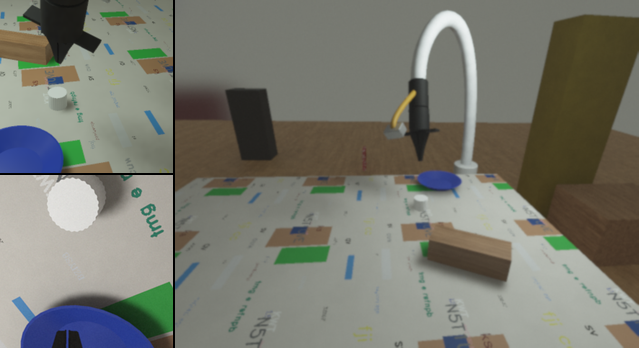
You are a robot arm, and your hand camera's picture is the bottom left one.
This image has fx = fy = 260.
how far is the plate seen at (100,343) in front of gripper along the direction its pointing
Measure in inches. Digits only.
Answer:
2.8
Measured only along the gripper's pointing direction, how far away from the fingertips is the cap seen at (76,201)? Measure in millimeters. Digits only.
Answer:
101
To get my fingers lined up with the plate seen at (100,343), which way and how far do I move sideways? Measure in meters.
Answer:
right: 0.035
